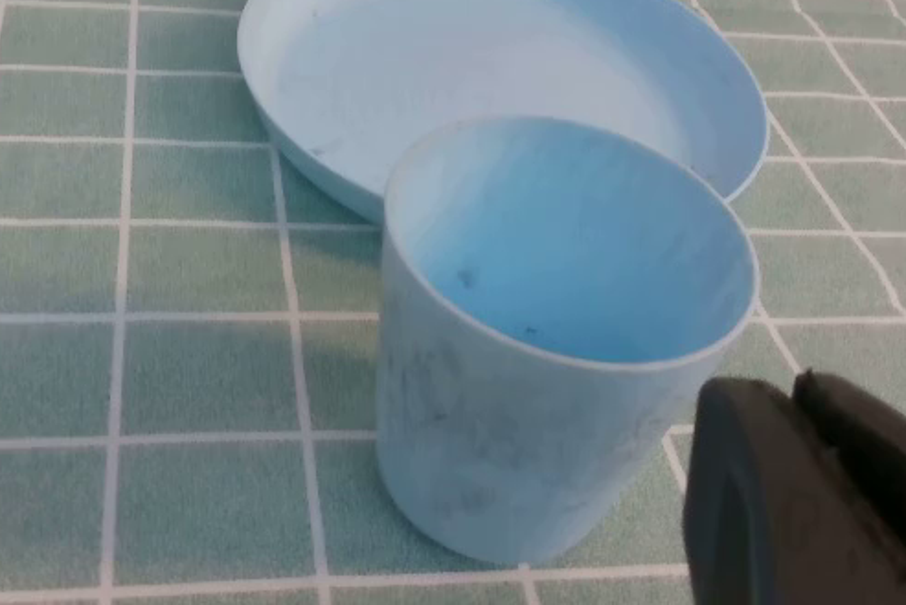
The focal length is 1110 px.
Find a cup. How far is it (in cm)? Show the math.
Location: (561, 330)
Edges: (559, 554), (574, 124)
Size in pixels = √((574 - 559)² + (554 - 124)²) = 430 px
True size ≈ 10.3 cm
Depth = focal length · true size / size in pixels = 1110 · 10.3 / 430 = 26.6 cm
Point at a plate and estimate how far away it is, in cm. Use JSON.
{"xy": [502, 45], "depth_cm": 44.3}
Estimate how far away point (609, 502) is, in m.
0.261
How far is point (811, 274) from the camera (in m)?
0.369
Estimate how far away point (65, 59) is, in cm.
40.4
